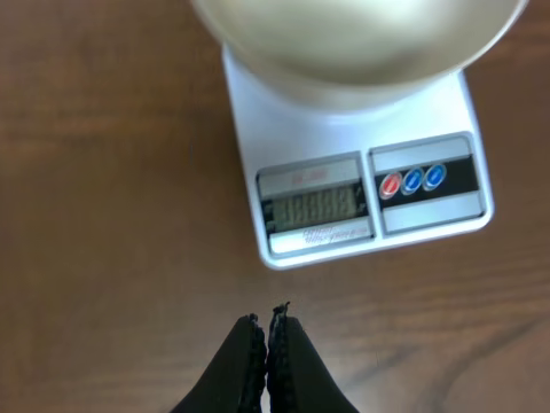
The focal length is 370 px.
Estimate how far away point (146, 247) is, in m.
0.250
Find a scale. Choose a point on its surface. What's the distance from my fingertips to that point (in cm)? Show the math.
Where the fingertips would meet: pixel (265, 338), depth ~ 9.5 cm
Scale: pixel (369, 178), depth ~ 23.6 cm
Forward = object depth - fingertip depth = 23.6 - 9.5 = 14.1 cm
Right of the fingertips ~ 6.4 cm
Down from the fingertips ~ -5.2 cm
Total distance = sqrt(forward**2 + right**2 + down**2) = sqrt(14.1**2 + 6.4**2 + (-5.2)**2) = 16.3 cm
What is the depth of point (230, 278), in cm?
24.6
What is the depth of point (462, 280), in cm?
24.3
